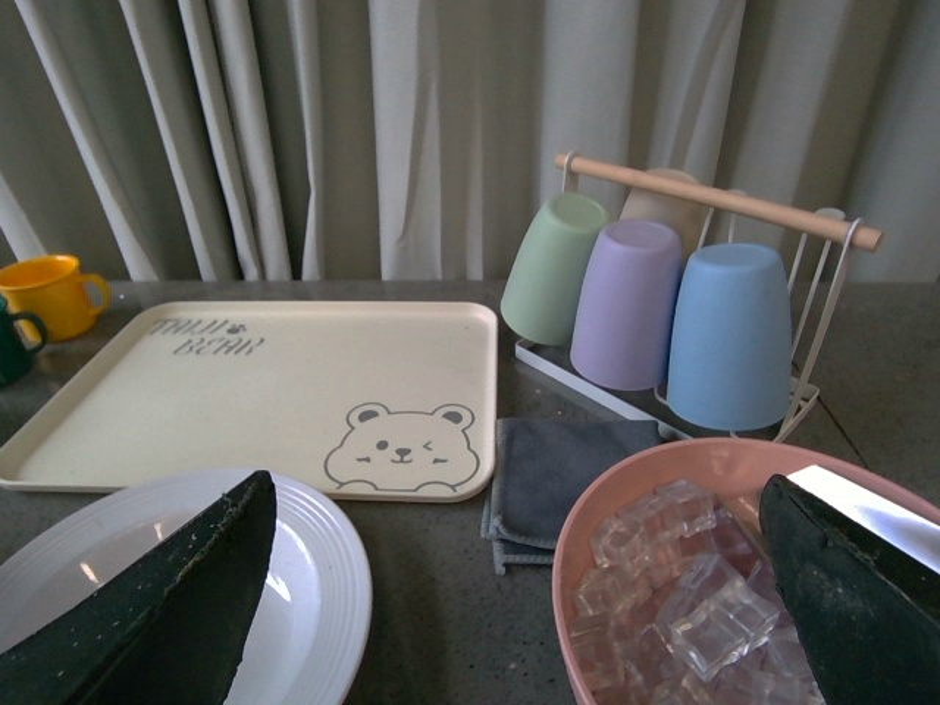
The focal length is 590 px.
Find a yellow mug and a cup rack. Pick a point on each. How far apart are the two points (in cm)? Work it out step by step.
Yellow mug: pixel (47, 285), depth ≈ 56.9 cm
Cup rack: pixel (843, 235), depth ≈ 35.5 cm
Offset across the image ≈ 64.4 cm
Depth offset = 56.9 - 35.5 = 21.4 cm
Total distance = √(offset across the image² + depth offset²) = √(64.4² + 21.4²) = 67.9 cm
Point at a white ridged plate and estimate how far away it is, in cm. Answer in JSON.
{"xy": [309, 635], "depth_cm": 30.6}
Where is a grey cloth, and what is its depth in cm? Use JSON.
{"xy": [550, 458], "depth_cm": 42.2}
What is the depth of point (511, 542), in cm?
37.0
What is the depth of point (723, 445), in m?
0.311
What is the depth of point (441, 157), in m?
0.591
